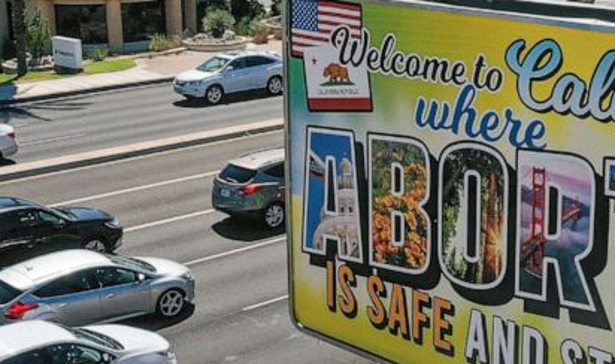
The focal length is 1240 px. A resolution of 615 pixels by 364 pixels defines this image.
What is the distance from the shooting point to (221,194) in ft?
99.3

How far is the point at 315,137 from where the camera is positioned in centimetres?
1218

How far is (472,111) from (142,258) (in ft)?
50.7

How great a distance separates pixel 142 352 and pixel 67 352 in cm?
124

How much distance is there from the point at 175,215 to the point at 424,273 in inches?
829

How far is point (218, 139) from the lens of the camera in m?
40.2

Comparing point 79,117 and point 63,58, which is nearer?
point 79,117

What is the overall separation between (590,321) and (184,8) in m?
56.8

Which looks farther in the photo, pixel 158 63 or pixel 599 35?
pixel 158 63

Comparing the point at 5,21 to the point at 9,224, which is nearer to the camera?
the point at 9,224

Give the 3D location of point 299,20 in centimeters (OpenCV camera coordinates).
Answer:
(-7, -157, 1214)

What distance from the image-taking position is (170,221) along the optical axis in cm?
3147

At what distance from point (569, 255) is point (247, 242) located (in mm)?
20004

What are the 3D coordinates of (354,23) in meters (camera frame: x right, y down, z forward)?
(0.44, -1.49, 11.68)

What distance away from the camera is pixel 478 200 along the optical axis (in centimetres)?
1072

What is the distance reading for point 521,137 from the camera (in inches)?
402

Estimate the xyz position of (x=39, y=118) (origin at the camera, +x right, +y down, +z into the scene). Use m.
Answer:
(-9.27, -2.23, 45.05)

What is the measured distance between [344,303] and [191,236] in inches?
710

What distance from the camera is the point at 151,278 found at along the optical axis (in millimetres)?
23962

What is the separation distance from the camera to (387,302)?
11863 mm

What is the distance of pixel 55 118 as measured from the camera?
45.0 metres

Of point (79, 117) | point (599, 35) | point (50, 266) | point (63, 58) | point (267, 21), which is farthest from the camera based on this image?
point (267, 21)

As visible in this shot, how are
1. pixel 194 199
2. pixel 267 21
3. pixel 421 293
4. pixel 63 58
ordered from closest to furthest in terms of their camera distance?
pixel 421 293
pixel 194 199
pixel 63 58
pixel 267 21
